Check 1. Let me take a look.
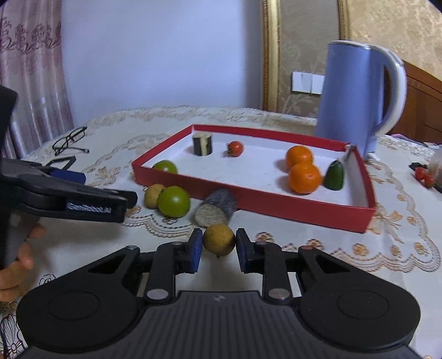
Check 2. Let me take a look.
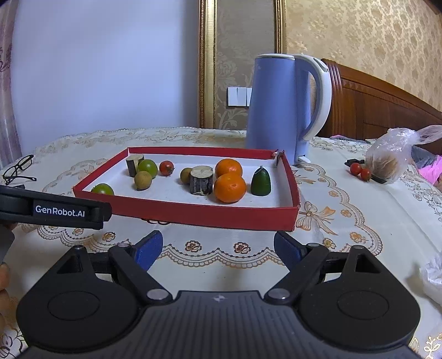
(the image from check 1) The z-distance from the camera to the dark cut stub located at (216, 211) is 7.7 inches.
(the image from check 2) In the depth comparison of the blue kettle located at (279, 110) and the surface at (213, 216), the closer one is the surface at (213, 216).
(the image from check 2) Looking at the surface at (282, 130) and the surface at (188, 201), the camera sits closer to the surface at (188, 201).
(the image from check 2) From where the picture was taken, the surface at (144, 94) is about 36.1 inches away.
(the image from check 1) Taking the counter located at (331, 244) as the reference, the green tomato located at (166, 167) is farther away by 3.4 inches.
